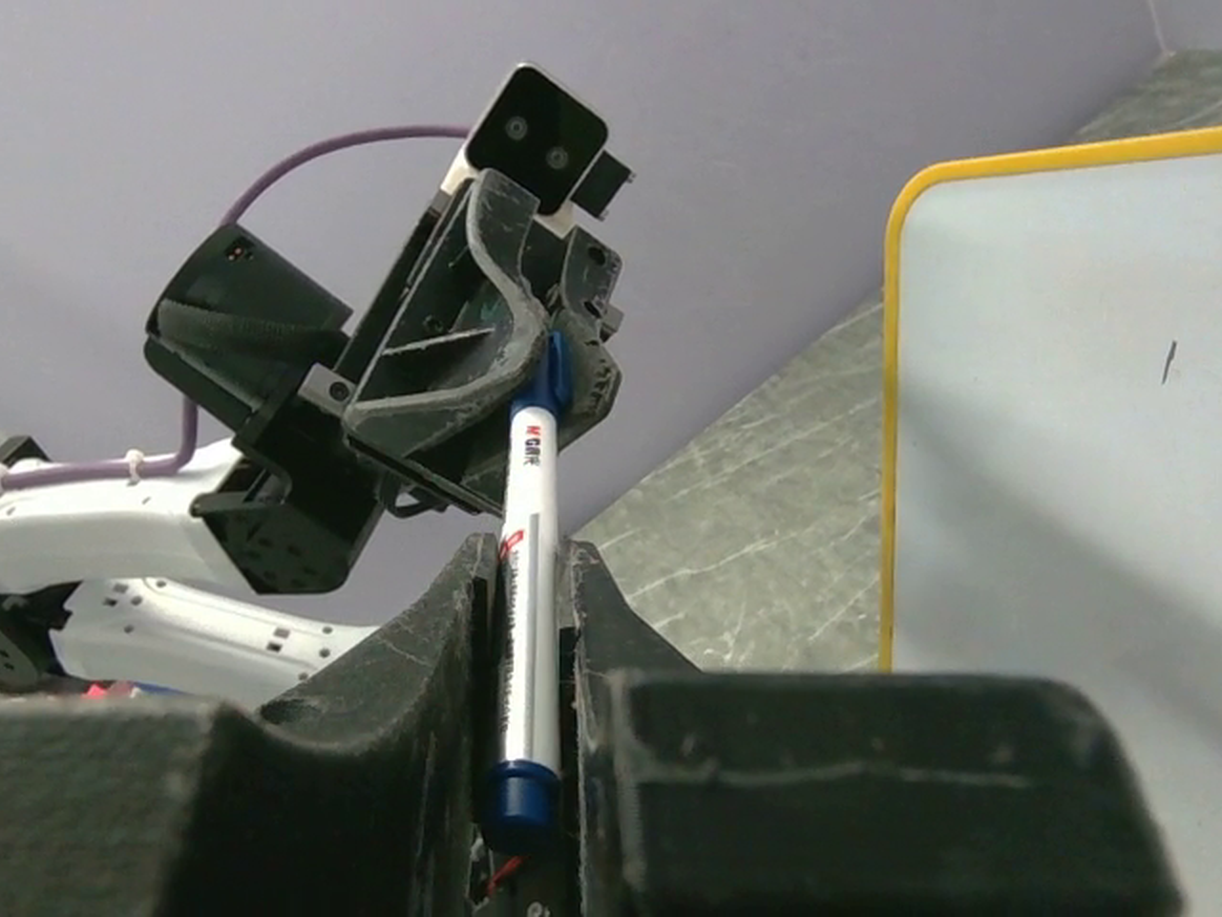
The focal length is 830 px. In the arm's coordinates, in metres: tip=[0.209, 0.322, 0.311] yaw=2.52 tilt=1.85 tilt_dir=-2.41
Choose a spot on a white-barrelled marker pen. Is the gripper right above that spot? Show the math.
White-barrelled marker pen: at (529, 459)
Going straight down, the gripper lands at: (537, 558)
Error right in the picture: about 0.004 m
Error up in the picture: about 0.022 m
Picture right, in the arm's axes = (cos(yaw), sin(yaw)) = (cos(2.52), sin(2.52)) = (-0.813, 0.582)
Picture up, in the arm's axes = (-sin(yaw), cos(yaw)) = (-0.582, -0.813)
Move = error right * picture right + error up * picture up = 0.004 * (-0.813, 0.582) + 0.022 * (-0.582, -0.813) = (-0.016, -0.016) m
Goal = tip + move = (0.209, 0.322) + (-0.016, -0.016) = (0.193, 0.306) m
Length of the move = sqrt((-0.016)^2 + (-0.016)^2) = 0.023 m
Lined up (within 0.02 m)? 0.023 >= 0.02, so no
